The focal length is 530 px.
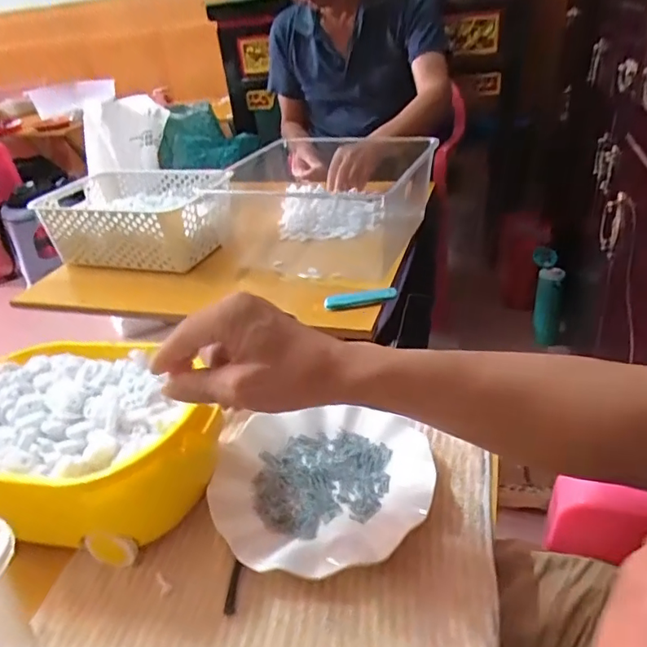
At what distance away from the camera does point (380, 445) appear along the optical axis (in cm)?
47.4

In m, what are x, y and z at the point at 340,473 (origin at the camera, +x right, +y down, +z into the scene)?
(0.015, 0.131, 0.459)

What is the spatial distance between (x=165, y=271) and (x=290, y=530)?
0.57m

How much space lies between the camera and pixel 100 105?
1446 millimetres

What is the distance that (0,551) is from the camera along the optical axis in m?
0.27

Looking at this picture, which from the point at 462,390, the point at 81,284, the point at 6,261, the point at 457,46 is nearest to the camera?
the point at 462,390

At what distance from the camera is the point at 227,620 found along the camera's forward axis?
36.6cm

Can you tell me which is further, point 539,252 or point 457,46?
point 457,46

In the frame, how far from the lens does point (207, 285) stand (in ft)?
2.84

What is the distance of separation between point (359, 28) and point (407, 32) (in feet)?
0.34

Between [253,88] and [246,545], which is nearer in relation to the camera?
[246,545]

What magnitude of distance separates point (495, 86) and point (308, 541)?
1.63m

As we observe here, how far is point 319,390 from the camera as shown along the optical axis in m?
0.34

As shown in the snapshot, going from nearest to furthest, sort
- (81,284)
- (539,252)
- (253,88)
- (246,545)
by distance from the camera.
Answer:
(246,545), (81,284), (539,252), (253,88)

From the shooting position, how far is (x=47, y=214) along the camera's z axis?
34.80 inches

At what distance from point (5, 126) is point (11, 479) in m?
2.55

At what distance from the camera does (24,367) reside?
1.580ft

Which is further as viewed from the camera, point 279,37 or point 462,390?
point 279,37

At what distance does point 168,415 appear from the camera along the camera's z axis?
16.20 inches

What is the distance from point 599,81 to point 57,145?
7.450ft

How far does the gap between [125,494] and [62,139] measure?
2.48 meters

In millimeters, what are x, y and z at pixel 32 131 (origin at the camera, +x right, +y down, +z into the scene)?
(-1283, -845, 2327)

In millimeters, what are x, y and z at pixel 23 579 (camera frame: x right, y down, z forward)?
(-248, 212, 436)
